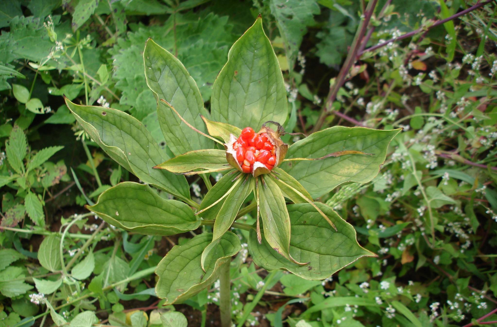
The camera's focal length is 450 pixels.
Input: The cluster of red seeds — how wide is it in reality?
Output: 33 mm.
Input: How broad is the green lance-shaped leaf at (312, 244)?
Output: 57 mm.
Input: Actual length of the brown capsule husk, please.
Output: 46 mm.
